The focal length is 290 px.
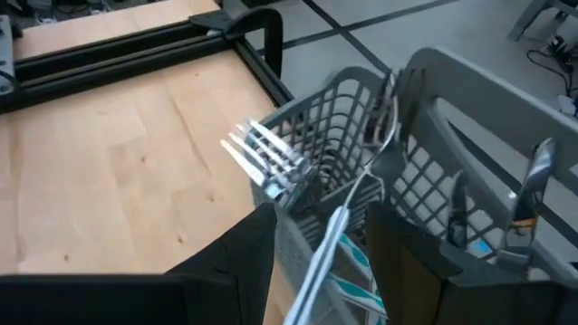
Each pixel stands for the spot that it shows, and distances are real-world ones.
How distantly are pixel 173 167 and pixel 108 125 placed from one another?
0.358 feet

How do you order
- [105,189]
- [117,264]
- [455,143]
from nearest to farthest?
[455,143] → [117,264] → [105,189]

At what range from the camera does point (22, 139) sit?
0.340 metres

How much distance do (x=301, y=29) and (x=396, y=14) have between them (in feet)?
2.480

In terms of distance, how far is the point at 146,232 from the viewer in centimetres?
28.6

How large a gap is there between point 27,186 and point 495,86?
41.1cm

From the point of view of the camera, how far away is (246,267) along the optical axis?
6.5 cm

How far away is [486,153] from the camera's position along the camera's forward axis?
143.3 cm

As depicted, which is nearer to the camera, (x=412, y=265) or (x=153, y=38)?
(x=412, y=265)

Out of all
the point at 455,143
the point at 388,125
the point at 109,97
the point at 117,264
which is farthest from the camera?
the point at 109,97

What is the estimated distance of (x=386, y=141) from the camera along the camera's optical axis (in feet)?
0.560

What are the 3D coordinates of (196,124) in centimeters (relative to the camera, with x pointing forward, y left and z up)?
(36.8, 11.7, 4.8)

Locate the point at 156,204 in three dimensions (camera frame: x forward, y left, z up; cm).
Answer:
(30.3, 13.8, -4.3)

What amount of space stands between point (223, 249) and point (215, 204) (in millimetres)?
247

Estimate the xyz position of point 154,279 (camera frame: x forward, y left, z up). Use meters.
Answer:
(0.035, 0.016, -0.014)

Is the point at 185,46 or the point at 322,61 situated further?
the point at 322,61

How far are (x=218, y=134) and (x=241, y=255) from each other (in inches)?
12.17

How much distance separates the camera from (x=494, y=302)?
0.151 feet

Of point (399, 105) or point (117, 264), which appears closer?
point (399, 105)

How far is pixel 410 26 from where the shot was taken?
6.808 ft

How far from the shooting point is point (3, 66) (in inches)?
14.61

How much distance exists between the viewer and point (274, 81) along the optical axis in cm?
39.9

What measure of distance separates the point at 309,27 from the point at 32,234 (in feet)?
6.708
